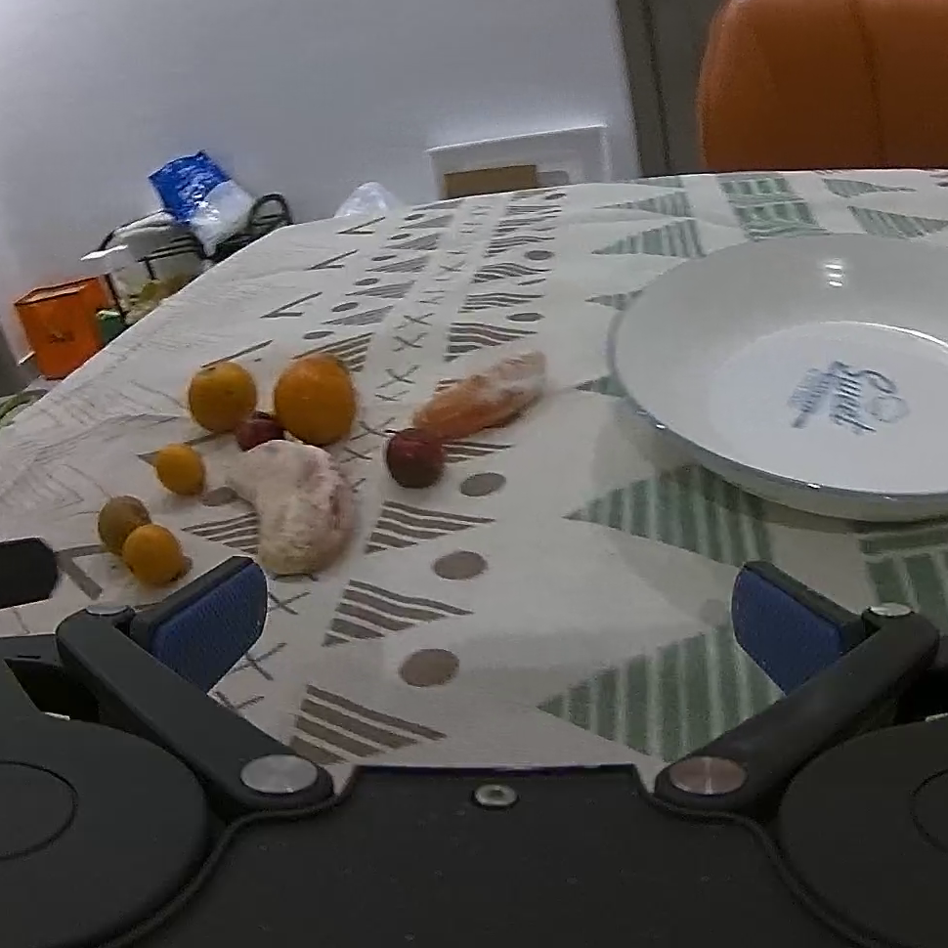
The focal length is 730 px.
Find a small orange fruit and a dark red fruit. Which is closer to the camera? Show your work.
Small orange fruit: at (315, 395), depth ~ 33.2 cm
Dark red fruit: at (412, 452), depth ~ 29.8 cm
Depths: 29.8 < 33.2
Closer to the camera: dark red fruit
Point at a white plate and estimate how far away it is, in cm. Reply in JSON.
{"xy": [863, 377], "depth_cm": 29.5}
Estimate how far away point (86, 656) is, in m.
0.072
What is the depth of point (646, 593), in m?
0.226
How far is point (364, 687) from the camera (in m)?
0.213
